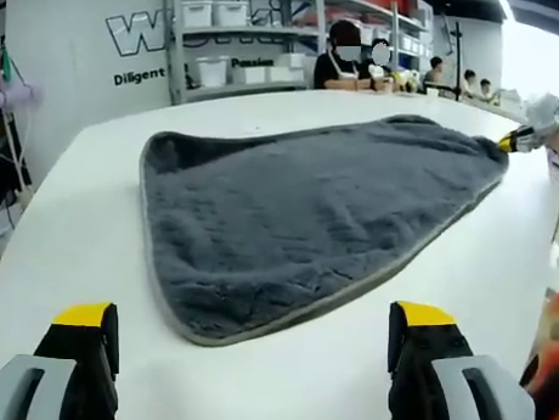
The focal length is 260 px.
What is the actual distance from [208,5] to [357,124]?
77.62 inches

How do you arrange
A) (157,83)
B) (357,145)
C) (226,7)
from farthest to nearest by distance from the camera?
(157,83) → (226,7) → (357,145)

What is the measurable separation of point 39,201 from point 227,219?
340mm

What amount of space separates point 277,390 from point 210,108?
85.7 cm

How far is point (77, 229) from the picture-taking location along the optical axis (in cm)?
23.0

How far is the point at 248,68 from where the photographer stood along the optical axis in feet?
7.049

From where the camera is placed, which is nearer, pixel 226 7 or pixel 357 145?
pixel 357 145

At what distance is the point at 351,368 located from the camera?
127 millimetres

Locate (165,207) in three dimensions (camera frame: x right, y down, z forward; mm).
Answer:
(-122, -2, 259)

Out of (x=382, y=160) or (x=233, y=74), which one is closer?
(x=382, y=160)

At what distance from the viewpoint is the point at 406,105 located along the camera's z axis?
96.4 centimetres

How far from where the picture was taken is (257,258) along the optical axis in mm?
196

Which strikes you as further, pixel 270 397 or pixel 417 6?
pixel 417 6

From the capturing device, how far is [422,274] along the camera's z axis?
0.188m

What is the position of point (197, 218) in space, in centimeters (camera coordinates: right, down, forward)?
(-8.0, 0.9, 24.3)

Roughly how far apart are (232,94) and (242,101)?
1.899m

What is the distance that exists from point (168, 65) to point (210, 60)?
1.855ft

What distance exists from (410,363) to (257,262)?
0.141m

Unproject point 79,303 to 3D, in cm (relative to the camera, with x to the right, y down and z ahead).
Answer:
(-15.5, 7.9, 14.9)

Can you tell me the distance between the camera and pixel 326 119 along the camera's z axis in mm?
636

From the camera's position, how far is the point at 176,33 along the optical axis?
5.011 ft

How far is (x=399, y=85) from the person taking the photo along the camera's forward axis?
1.329 metres

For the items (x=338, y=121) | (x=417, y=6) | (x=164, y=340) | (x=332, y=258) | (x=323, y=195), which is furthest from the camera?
(x=417, y=6)
